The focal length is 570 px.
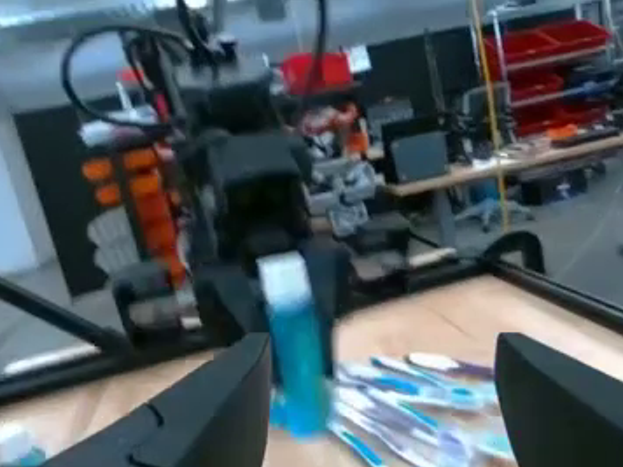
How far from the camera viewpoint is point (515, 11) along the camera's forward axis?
5315 millimetres

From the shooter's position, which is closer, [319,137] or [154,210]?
[319,137]

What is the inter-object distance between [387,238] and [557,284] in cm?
40.4

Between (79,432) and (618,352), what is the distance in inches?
21.35

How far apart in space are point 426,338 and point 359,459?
0.23 meters

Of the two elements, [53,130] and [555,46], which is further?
[555,46]

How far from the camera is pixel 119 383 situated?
2.305ft

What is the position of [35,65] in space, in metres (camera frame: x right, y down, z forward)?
(-2.433, -1.481, 5.098)

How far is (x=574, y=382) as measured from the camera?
3.11 inches

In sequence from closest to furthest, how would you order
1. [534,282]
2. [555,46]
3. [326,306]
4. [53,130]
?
[326,306] → [534,282] → [53,130] → [555,46]

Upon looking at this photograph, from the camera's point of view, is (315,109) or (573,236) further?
(573,236)

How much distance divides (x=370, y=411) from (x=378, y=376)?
6.4cm

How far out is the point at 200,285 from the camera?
12.51 inches

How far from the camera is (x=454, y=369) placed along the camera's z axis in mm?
531

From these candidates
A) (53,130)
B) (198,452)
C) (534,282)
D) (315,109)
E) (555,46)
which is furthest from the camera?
(555,46)

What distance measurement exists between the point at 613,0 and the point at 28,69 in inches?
209.62

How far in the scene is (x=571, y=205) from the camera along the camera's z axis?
458.6 cm

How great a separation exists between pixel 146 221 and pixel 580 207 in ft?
11.16

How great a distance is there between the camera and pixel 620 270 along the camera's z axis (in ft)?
9.79

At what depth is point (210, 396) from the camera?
7.6cm

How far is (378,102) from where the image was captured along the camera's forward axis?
207.59 inches

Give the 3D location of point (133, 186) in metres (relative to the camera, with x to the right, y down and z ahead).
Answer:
(-0.836, -0.221, 2.699)

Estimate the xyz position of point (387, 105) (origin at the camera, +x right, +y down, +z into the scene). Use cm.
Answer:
(70.8, -117.7, 525.4)
